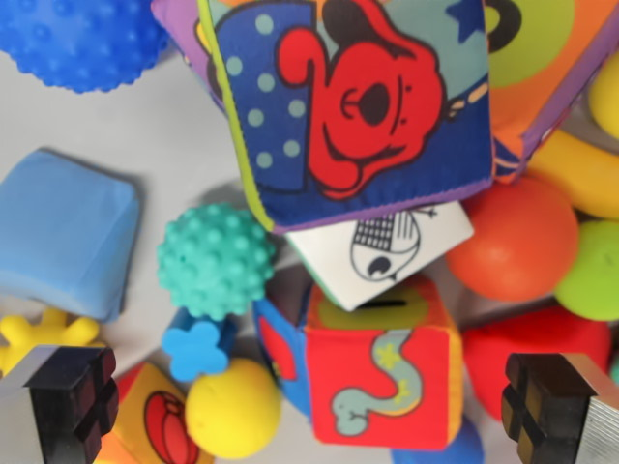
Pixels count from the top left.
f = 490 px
measured distance the point at (336, 324) to the point at (288, 444) (m):
0.154
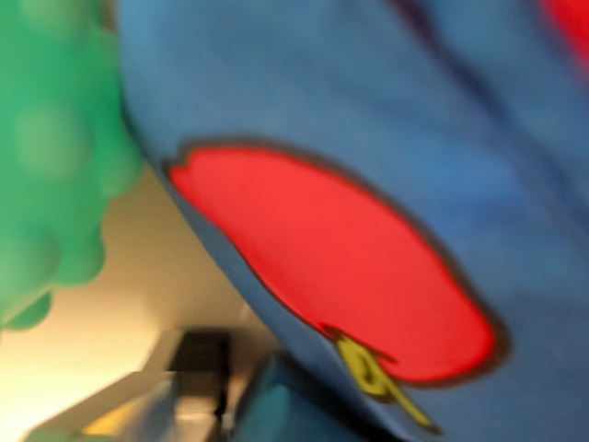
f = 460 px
measured distance the point at (41, 412) to the point at (217, 292) (m):
0.057
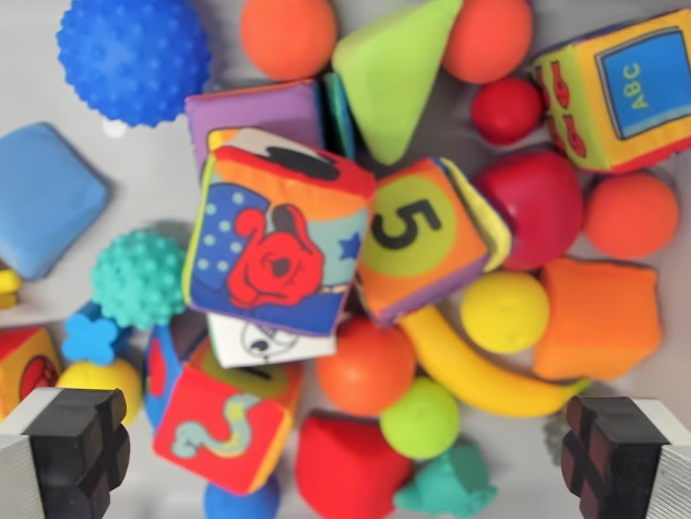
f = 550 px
measured distance the point at (365, 270) to the point at (163, 39) (m):
0.174
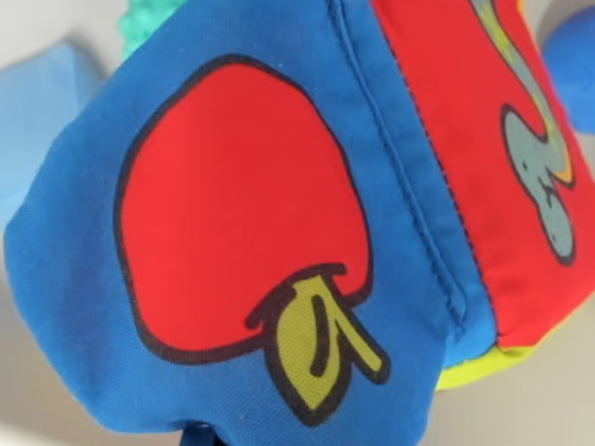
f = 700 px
measured distance the point at (3, 299) to the point at (579, 443) (m):
0.314
